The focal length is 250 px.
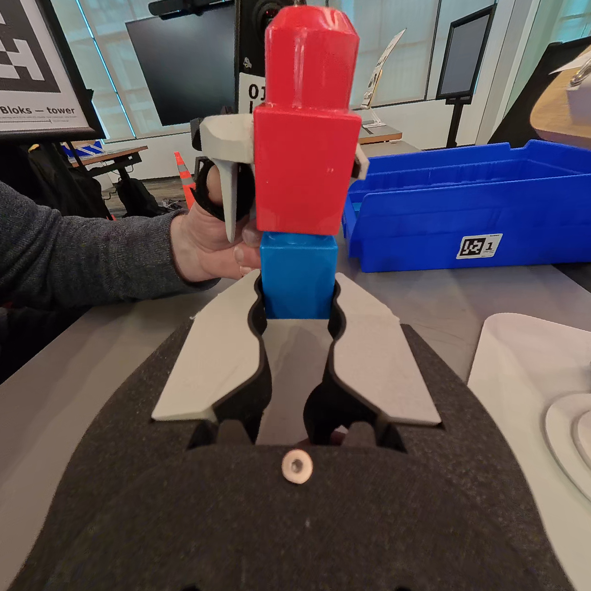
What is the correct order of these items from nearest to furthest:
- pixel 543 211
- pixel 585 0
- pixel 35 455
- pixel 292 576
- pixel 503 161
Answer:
pixel 292 576
pixel 35 455
pixel 543 211
pixel 503 161
pixel 585 0

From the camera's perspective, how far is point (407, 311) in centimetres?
25.9

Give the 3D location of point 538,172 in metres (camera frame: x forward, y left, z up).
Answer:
(0.364, -0.357, 0.181)

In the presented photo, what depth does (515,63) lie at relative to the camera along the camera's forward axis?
11.040 feet

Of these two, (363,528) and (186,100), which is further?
(186,100)

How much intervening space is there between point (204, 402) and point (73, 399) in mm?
237

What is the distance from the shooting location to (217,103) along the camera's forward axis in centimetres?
313.5

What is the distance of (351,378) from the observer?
71mm

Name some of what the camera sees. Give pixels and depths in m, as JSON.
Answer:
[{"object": "grey tabletop", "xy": [432, 303], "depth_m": 0.263}, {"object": "matching blue plastic block", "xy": [299, 276], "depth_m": 0.108}, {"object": "blue plastic bin", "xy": [479, 204], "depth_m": 0.252}]

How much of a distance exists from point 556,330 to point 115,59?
6312 millimetres

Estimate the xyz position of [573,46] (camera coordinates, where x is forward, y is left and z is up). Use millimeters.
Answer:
(823, -923, 826)

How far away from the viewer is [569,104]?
12.3cm

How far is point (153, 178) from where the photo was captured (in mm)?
4926

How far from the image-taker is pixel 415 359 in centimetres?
7.8

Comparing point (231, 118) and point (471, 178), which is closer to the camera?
point (231, 118)

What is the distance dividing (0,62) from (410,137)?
5006 millimetres

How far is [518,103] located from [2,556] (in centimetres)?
167.5

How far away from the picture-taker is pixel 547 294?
25.6 cm
